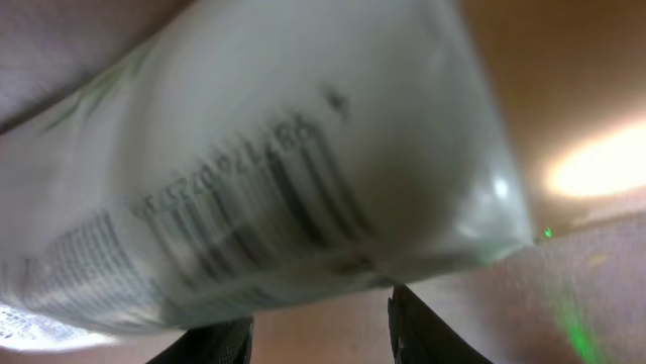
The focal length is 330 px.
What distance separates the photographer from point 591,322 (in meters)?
0.14

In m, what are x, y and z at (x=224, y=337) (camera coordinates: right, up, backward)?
(-0.020, -0.033, -0.068)

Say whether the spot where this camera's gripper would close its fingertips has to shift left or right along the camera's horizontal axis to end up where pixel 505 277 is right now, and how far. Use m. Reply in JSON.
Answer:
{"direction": "right", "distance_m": 0.070}

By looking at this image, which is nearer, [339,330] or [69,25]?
[69,25]

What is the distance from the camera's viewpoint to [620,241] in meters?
0.11

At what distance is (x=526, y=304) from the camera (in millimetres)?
135

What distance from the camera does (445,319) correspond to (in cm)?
14.1

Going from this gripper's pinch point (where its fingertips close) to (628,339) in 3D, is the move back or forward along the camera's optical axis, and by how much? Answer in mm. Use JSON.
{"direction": "forward", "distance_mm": 60}

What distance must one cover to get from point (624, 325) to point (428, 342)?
14.6 cm

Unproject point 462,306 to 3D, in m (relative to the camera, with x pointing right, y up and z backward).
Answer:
(0.059, -0.052, -0.135)

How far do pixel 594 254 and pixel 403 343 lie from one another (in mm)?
84

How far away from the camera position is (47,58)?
6.8 centimetres

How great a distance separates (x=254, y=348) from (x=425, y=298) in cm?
8.6

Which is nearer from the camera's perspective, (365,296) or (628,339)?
(365,296)

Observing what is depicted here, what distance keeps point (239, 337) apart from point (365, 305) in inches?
2.60

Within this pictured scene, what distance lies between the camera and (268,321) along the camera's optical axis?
5.52 inches

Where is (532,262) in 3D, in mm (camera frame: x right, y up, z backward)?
(76, -29, -116)

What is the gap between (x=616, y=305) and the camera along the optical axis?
0.445 feet

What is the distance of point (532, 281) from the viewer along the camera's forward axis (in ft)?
0.41

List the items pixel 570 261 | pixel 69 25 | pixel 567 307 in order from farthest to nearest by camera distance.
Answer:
pixel 567 307
pixel 570 261
pixel 69 25

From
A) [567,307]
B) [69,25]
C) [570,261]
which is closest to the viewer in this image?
[69,25]

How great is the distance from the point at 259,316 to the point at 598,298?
139 millimetres

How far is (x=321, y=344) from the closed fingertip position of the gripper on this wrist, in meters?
0.07

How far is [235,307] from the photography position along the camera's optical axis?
0.08m

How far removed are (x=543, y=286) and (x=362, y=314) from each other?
0.07 meters

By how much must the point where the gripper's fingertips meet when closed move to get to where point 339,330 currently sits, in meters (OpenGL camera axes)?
(0.009, -0.032, -0.051)
